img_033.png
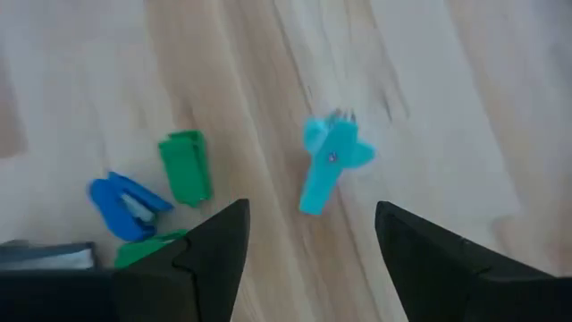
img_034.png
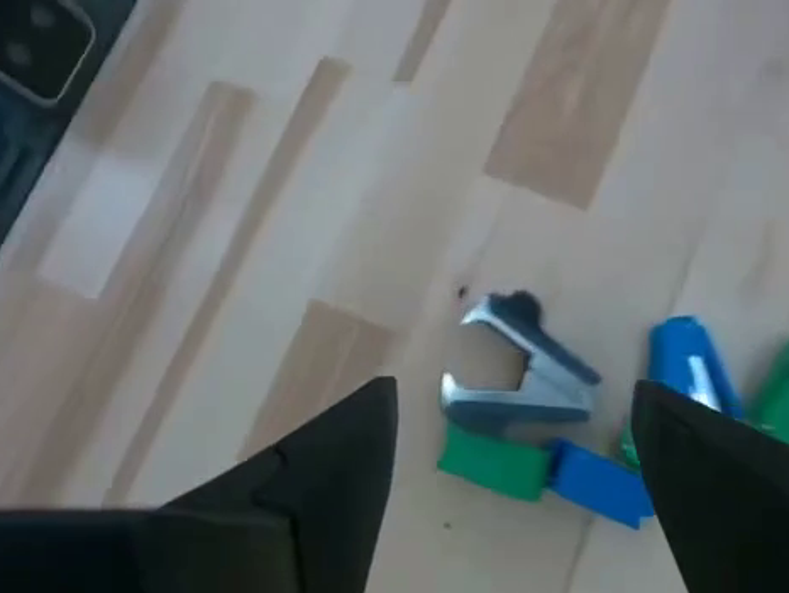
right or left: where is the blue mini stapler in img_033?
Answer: Left.
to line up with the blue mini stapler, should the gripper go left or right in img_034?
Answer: Right.
